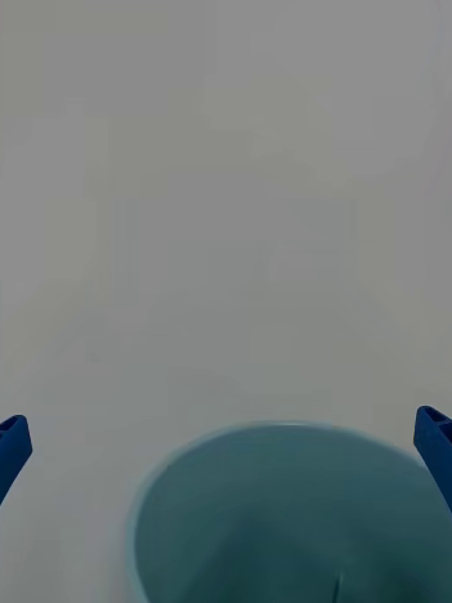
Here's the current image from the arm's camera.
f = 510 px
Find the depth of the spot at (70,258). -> It's roughly 29.2 cm from the lens.
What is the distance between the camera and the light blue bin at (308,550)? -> I'd estimate 30.6 cm.
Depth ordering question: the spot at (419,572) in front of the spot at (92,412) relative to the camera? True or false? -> True.
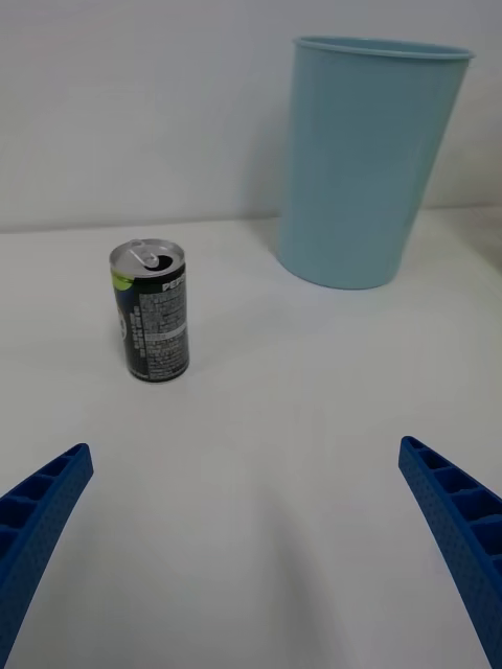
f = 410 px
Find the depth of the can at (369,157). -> It's roughly 37.4 cm from the lens.
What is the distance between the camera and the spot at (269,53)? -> I'd estimate 47.4 cm.
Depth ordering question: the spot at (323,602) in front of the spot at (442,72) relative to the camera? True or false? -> True.
